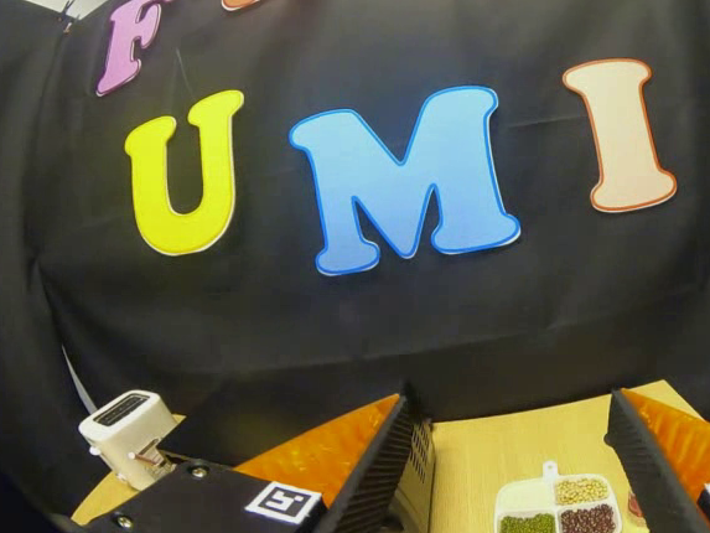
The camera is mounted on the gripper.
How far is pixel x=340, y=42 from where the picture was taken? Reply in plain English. Pixel x=340, y=42 sits about 58.1 cm away.
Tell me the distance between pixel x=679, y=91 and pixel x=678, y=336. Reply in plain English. 51.5 cm
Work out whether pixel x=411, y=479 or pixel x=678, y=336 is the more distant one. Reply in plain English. That's pixel x=678, y=336.
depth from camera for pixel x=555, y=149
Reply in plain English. 52.6 cm or so.
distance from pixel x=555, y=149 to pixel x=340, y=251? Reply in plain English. It's about 38.9 cm.
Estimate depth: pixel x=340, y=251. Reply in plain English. The depth is 63.9 cm.
